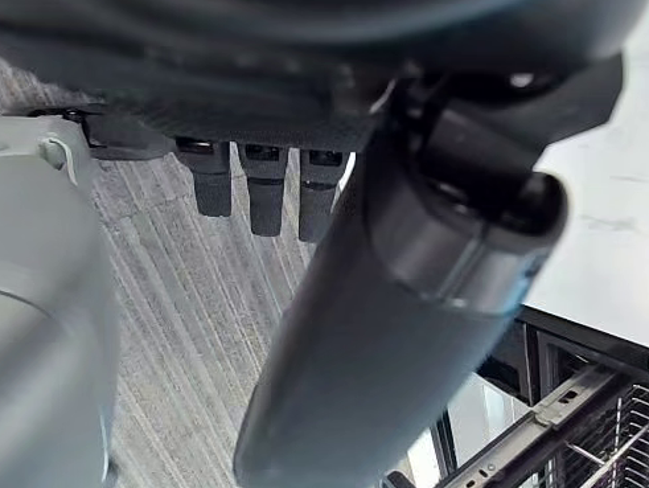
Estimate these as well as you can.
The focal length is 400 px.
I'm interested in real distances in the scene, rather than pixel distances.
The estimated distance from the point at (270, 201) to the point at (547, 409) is 37.9 cm.
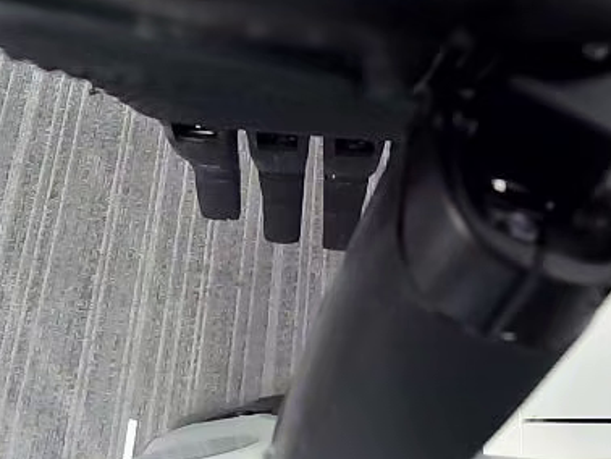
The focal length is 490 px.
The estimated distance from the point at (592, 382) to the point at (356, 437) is 43.7 cm.
